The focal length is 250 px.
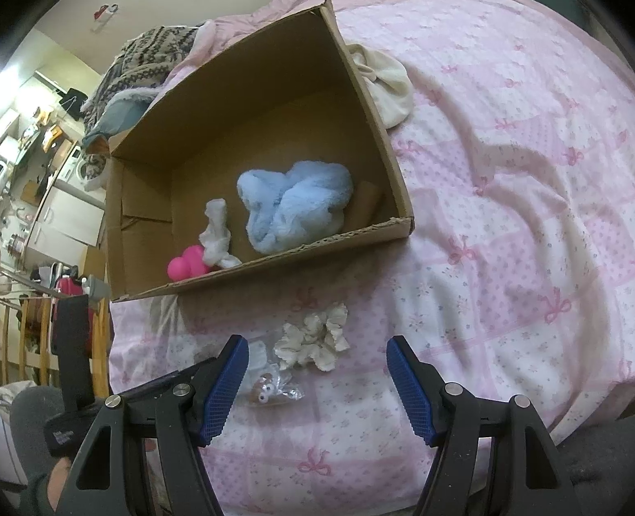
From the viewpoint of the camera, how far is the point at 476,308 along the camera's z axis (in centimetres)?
14.1

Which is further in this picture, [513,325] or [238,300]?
[238,300]

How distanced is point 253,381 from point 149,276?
18.2 centimetres

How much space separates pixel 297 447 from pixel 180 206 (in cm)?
30.4

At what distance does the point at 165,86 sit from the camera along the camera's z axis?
0.52 m

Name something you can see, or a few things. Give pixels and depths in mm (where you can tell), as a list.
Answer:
- cream ruffled scrunchie (315, 345): 162 mm
- cream cloth (386, 87): 233 mm
- white knotted cloth (217, 232): 235 mm
- cardboard box (386, 155): 111 mm
- small clear packet (272, 386)
- pink toy (186, 268): 243 mm

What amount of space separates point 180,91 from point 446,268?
10.79 inches

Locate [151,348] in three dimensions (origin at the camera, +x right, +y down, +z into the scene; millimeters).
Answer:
(-222, 116, 265)

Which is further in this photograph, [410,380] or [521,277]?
[521,277]

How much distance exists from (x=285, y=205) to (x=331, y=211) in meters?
0.03

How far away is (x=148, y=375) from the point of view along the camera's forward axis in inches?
10.12

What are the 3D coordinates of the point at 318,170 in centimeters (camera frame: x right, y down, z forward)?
(0.0, -6.9, 18.8)

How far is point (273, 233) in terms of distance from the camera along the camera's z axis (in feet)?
0.59

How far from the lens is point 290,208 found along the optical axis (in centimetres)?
16.4

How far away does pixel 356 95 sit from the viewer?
21.0cm

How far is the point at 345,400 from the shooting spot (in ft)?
0.51

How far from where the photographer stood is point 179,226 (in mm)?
291
